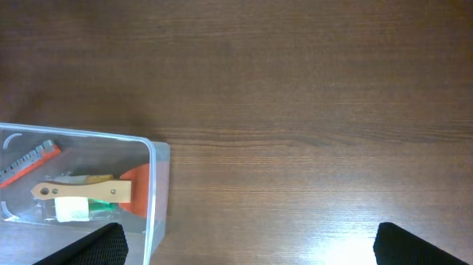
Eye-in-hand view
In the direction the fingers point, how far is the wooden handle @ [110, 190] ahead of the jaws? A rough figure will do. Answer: 25 centimeters.
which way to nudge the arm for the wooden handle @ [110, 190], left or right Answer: Left.
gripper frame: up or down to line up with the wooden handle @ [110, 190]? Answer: Down.
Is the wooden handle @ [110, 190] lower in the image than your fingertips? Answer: No.
